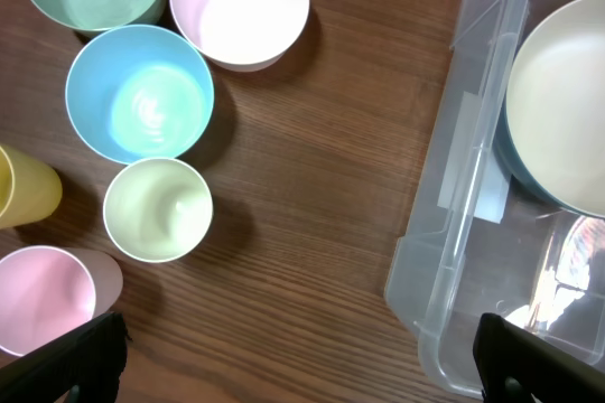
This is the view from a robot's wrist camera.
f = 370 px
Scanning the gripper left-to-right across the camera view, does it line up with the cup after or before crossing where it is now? Before.
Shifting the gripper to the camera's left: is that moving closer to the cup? Yes.
